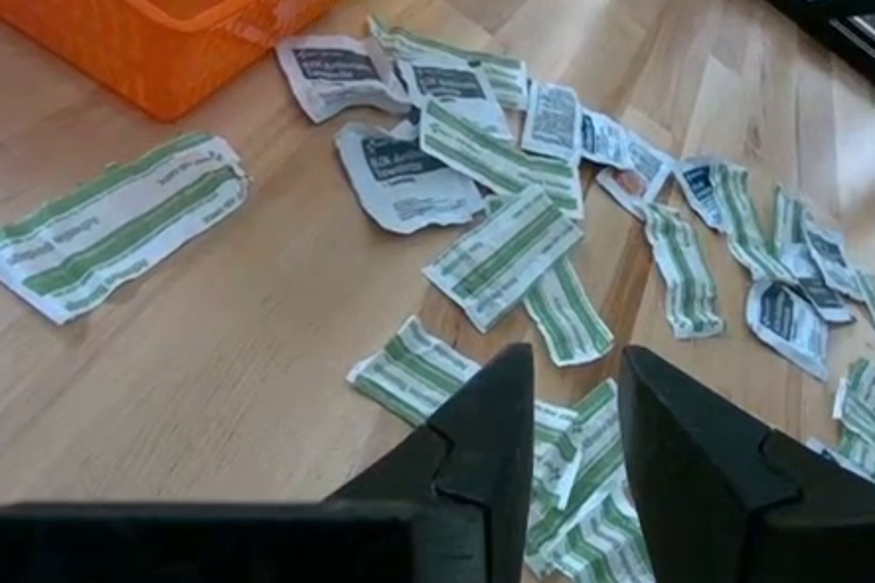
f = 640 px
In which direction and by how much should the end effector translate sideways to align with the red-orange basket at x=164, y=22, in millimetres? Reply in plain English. Measured left/right from the fingertips, the red-orange basket at x=164, y=22 sits 111 millimetres to the left.
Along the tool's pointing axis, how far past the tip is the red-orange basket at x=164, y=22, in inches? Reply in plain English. Ignoring sideways offset, the red-orange basket at x=164, y=22 is ahead of the fingertips along the tool axis by 3.8 inches.
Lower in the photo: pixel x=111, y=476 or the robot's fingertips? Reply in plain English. Pixel x=111, y=476 is lower in the photo.
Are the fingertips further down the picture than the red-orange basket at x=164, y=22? Yes.
